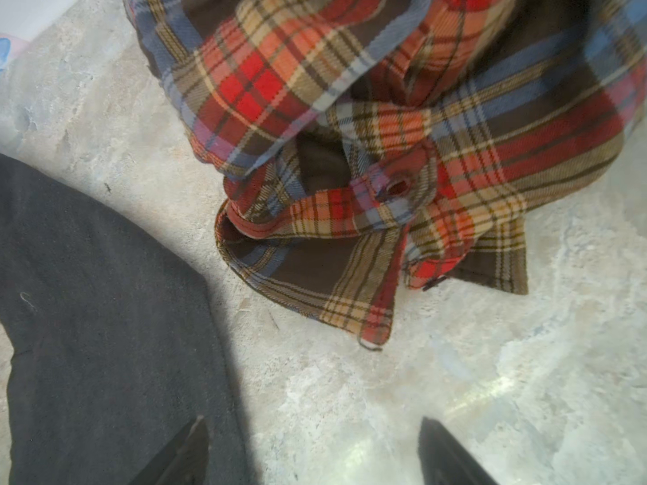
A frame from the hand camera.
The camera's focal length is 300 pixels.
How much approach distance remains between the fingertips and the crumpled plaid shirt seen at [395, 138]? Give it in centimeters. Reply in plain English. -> Counting only the direction the gripper points, the crumpled plaid shirt seen at [395, 138] is ahead of the jaw tips by 6.6 centimeters.
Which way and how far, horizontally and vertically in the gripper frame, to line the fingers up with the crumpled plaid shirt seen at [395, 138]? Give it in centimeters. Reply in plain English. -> The sideways and vertical offset from the gripper's axis to the crumpled plaid shirt seen at [395, 138] is 3.4 centimeters right and 7.6 centimeters up.
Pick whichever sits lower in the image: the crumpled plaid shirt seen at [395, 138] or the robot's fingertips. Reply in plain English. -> The robot's fingertips are lower in the image.
